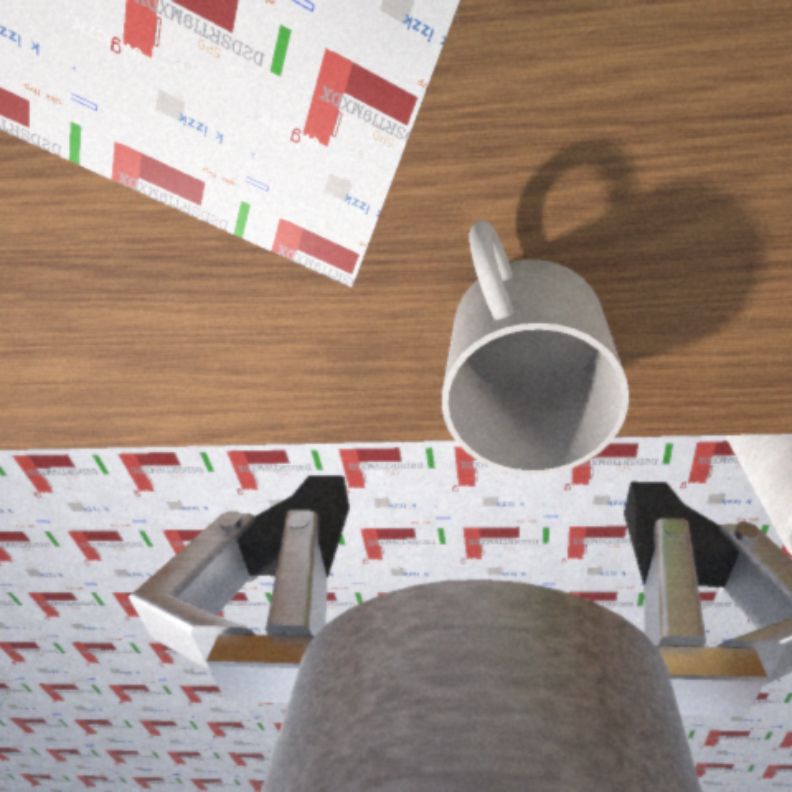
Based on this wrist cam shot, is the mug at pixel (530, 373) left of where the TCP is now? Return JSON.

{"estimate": false}

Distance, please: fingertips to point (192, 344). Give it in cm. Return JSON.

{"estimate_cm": 27.1}

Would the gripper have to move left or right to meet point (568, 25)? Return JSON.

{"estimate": "right"}

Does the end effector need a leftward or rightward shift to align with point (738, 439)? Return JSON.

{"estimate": "right"}

